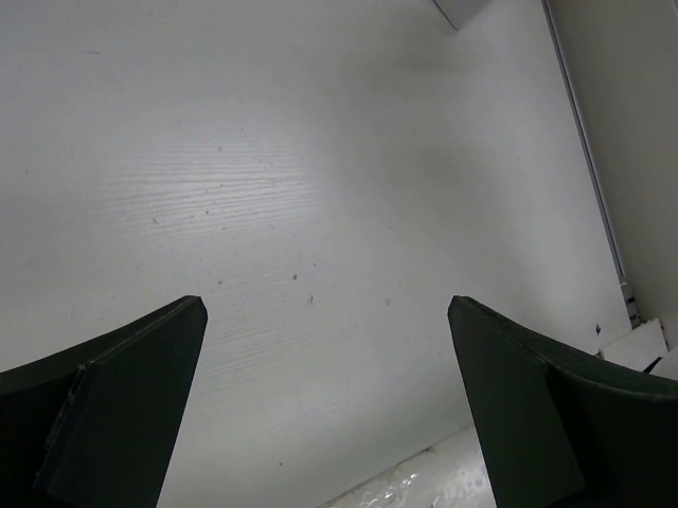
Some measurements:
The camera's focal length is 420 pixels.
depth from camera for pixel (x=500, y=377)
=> about 10.4 cm
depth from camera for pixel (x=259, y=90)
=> about 40.4 cm
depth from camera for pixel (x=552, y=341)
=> about 9.9 cm
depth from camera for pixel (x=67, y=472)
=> about 7.8 cm
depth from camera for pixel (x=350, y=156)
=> about 44.5 cm
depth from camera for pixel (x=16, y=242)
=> about 28.9 cm
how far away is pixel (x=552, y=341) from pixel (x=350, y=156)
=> about 37.2 cm
